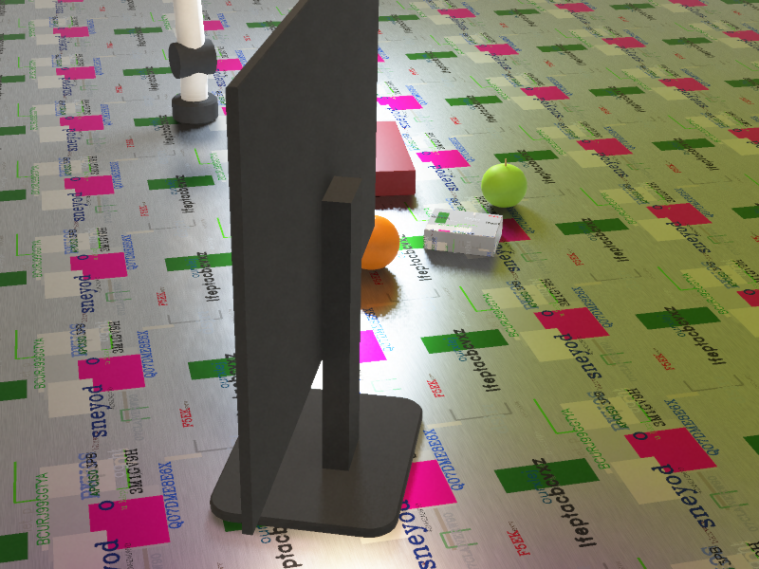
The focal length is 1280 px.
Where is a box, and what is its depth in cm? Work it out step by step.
Position in the image: (463, 232)
Edges: (425, 228), (500, 236)
Span in the image = √((500 - 425)² + (236 - 228)²) = 75 px
Physical span ≈ 9.5 cm
Distance = focal length · physical span / span in the image = 1280 · 9.5 / 75 = 162.1 cm
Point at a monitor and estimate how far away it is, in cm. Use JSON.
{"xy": [308, 284], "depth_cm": 104.4}
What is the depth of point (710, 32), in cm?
253.9
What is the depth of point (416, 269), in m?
1.576
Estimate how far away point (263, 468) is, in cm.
93.2
